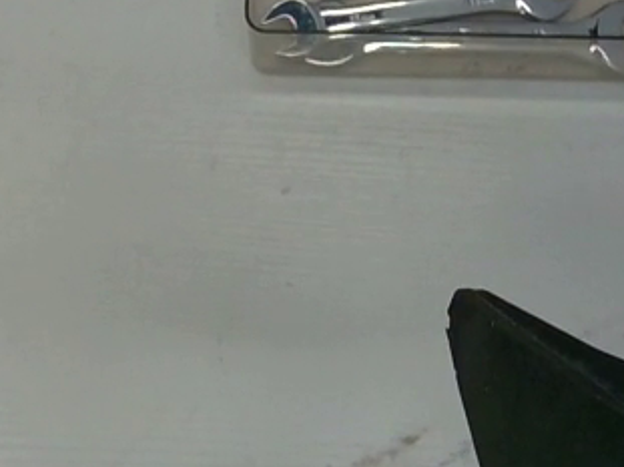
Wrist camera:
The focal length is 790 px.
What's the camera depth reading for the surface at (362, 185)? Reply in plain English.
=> I'd estimate 39.6 centimeters.
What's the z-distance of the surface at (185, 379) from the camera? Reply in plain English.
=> 38.1 centimeters.
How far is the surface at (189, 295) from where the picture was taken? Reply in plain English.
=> Looks like 38.6 centimeters.
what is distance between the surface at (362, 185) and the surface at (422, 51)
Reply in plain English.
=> Around 7.6 centimeters.
